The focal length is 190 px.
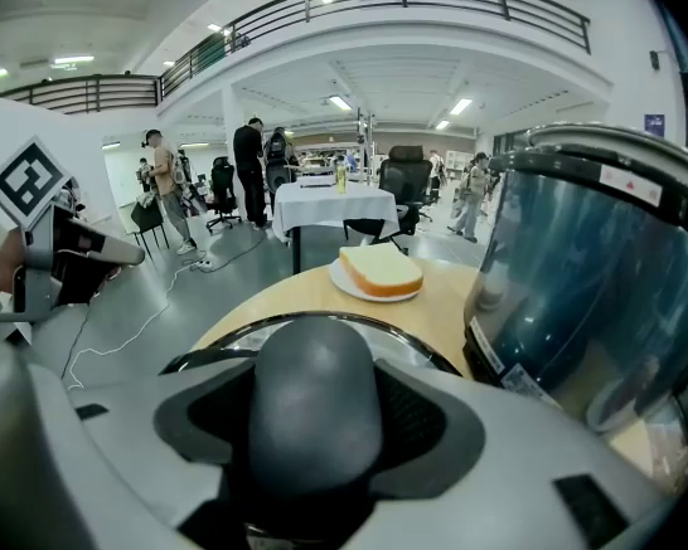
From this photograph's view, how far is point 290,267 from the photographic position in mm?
1768

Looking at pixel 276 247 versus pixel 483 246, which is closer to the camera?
pixel 276 247

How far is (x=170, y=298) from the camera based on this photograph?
1250 millimetres

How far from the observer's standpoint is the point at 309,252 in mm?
2050

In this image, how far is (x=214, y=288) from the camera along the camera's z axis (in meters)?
1.43

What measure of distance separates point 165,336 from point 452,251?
9.614ft

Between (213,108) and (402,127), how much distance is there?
17.672ft

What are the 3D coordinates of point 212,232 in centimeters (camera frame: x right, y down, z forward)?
(-213.9, -70.0, 262.0)

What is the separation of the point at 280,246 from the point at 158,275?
58.31 inches

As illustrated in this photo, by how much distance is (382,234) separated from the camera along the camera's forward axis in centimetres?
111.2

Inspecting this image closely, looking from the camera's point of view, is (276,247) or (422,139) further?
(422,139)

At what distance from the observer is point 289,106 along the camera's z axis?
3.71 m

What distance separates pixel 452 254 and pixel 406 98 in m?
4.06

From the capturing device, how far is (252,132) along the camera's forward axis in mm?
1926

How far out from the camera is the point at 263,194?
8.177 ft

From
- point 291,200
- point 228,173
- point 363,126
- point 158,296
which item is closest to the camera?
point 291,200

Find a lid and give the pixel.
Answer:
(605, 277)

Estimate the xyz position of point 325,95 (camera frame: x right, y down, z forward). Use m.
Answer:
(-0.279, -4.033, 3.257)
